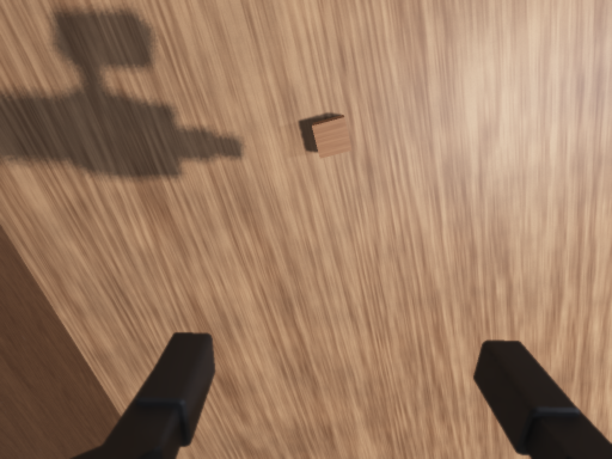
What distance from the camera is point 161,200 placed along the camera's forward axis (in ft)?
0.975

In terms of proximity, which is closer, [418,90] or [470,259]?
[418,90]

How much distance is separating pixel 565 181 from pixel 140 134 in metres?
0.344

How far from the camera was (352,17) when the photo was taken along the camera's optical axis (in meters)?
0.236

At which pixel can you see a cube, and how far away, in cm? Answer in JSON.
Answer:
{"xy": [331, 136], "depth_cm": 24.4}

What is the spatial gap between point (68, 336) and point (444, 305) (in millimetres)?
1451

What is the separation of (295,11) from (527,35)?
0.161 metres

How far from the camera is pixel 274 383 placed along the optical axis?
0.372 m

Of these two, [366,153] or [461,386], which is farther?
[461,386]

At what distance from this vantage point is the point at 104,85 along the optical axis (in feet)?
0.864

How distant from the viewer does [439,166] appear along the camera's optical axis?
0.890ft

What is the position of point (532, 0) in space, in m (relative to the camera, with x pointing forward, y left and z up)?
(0.226, -0.151, 0.153)

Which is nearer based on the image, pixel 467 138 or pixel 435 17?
pixel 435 17

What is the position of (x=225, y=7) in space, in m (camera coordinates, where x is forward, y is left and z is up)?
(0.238, 0.057, 0.156)

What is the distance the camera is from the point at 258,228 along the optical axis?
302 millimetres

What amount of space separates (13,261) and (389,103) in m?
1.423

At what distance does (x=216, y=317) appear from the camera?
1.123ft

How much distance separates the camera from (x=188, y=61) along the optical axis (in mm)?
253
